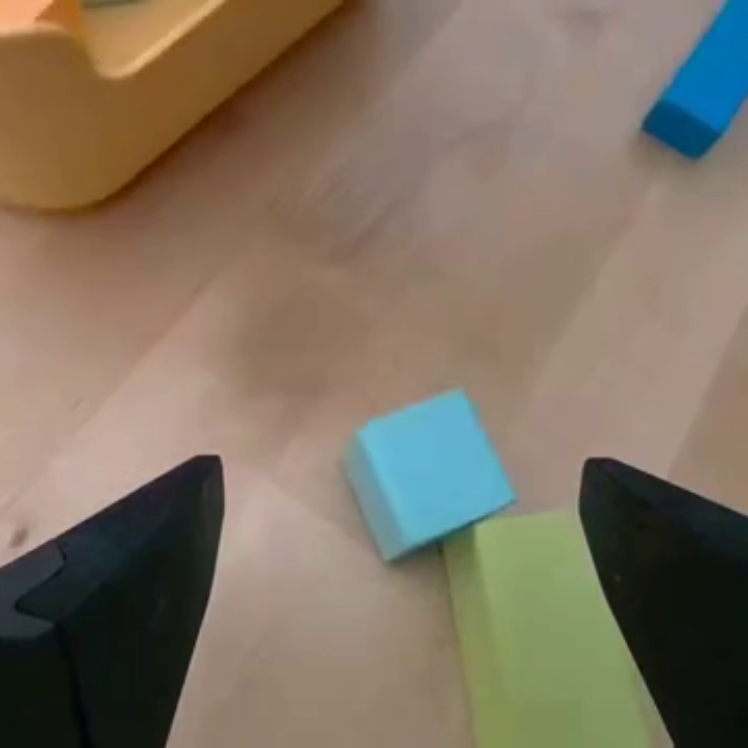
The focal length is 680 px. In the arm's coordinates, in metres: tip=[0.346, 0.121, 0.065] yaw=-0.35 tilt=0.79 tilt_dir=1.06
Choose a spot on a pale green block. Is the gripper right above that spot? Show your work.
Pale green block: at (549, 665)
Going straight down, the gripper lands at: (338, 569)
Error right in the picture ≈ 0.041 m
Error up in the picture ≈ -0.024 m
Picture right, in the arm's axes = (cos(yaw), sin(yaw)) = (cos(-0.35), sin(-0.35)) = (0.939, -0.343)
Picture up, in the arm's axes = (-sin(yaw), cos(yaw)) = (0.343, 0.939)
Move = error right · picture right + error up · picture up = 0.041 · (0.939, -0.343) + (-0.024) · (0.343, 0.939) = (0.030, -0.037) m
Target = tip + move = (0.346, 0.121) + (0.030, -0.037) = (0.376, 0.084) m
Distance to move = √(0.030² + (-0.037)²) = 0.048 m
Lined up (within 0.02 m)? 0.048 ≥ 0.02, so no
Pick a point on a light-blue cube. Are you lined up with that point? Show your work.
Light-blue cube: at (424, 468)
Going straight down, the gripper lands at: (338, 569)
Error right in the picture ≈ 0.016 m
Error up in the picture ≈ 0.018 m
Picture right, in the arm's axes = (cos(yaw), sin(yaw)) = (cos(-0.35), sin(-0.35)) = (0.939, -0.343)
Picture up, in the arm's axes = (-sin(yaw), cos(yaw)) = (0.343, 0.939)
Move = error right · picture right + error up · picture up = 0.016 · (0.939, -0.343) + 0.018 · (0.343, 0.939) = (0.021, 0.011) m
Target = tip + move = (0.346, 0.121) + (0.021, 0.011) = (0.367, 0.132) m
Distance to move = √(0.021² + 0.011²) = 0.024 m
Lined up (within 0.02 m)? 0.024 ≥ 0.02, so no
